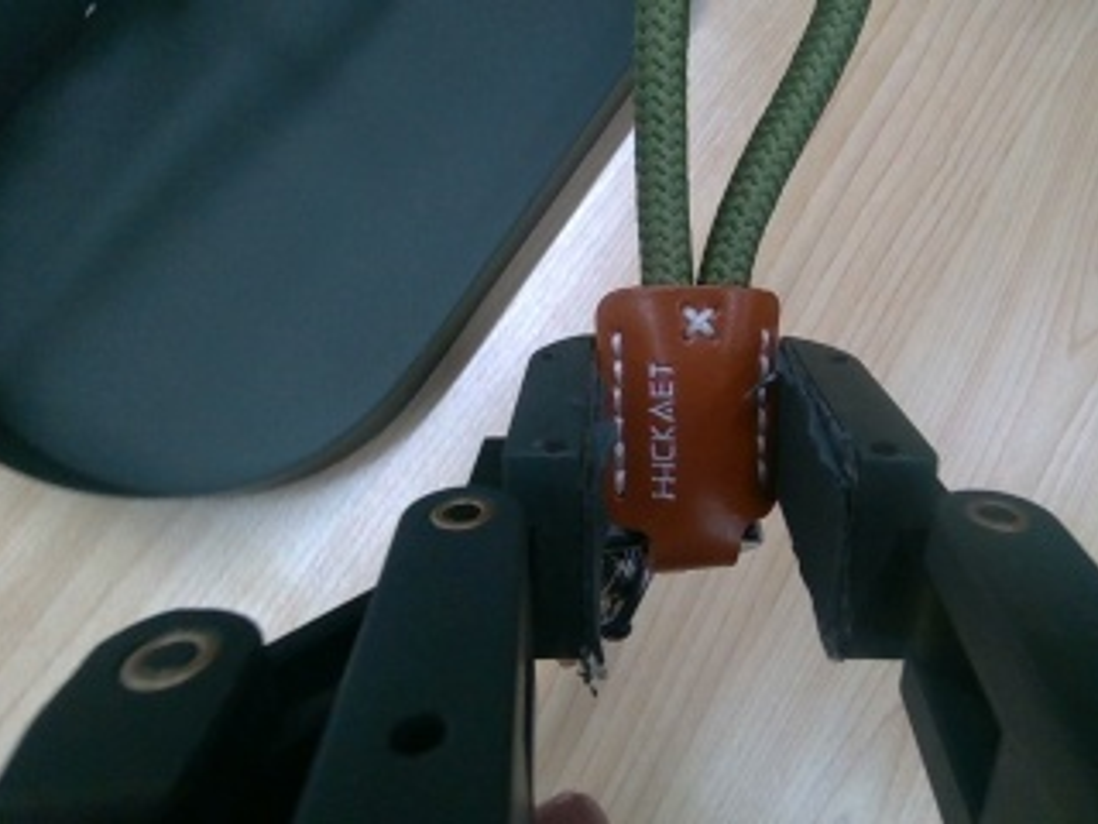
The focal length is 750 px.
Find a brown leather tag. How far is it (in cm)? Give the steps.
Position in the image: (684, 334)
Edges: (687, 290), (687, 568)
Apparent size = 568 - 290 = 278 px
Real size: about 3.7 cm
Depth = focal length * real size / apparent size = 750 * 3.7 / 278 = 10.0 cm
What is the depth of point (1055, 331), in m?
0.267
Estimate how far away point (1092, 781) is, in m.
0.047
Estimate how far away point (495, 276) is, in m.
0.238
